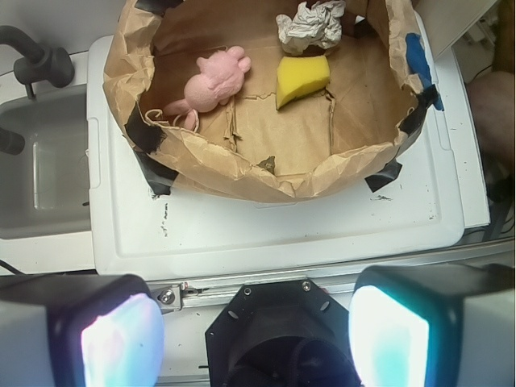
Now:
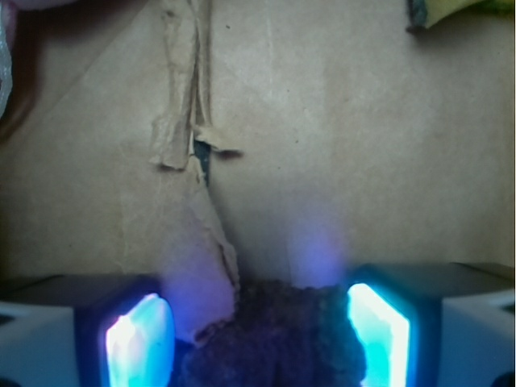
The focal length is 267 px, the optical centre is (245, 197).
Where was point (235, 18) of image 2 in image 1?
[240, 111]
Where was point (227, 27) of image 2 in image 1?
[238, 113]
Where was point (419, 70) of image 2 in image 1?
[281, 117]
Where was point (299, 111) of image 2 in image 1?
[254, 129]
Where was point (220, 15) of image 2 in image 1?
[237, 111]
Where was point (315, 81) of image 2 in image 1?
[257, 122]
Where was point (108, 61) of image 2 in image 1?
[215, 122]
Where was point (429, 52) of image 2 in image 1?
[283, 112]
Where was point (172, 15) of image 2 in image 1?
[227, 112]
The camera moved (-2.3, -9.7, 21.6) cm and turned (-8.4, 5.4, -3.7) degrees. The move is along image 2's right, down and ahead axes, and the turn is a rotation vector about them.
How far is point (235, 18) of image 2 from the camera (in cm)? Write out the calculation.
In image 1: (240, 111)
Lens distortion: too large to triangulate
Estimated depth ≈ 5.8 cm
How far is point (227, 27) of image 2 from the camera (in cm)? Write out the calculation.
In image 1: (238, 113)
Lens distortion: too large to triangulate
Estimated depth ≈ 5.8 cm
